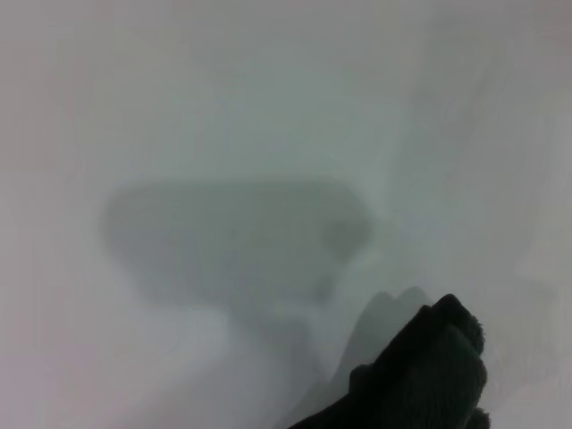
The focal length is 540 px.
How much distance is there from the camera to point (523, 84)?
22.8 centimetres

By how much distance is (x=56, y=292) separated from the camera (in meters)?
0.217

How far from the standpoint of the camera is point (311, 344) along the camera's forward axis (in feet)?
0.689

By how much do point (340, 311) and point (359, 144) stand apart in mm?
69

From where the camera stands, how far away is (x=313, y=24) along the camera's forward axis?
237 mm

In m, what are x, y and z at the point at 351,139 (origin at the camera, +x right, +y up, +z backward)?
(0.030, 0.032, -0.226)

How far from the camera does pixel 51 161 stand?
8.98 inches

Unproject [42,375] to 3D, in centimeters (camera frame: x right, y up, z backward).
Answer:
(-9.1, -6.1, -21.1)

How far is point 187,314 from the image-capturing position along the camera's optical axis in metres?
0.214

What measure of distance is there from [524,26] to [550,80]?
2.6 cm

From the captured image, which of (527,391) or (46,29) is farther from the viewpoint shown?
(46,29)

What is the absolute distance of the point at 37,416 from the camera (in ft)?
0.683

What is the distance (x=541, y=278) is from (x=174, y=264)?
14.3cm

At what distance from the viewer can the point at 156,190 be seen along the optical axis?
22.5cm

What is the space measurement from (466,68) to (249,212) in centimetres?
10.9
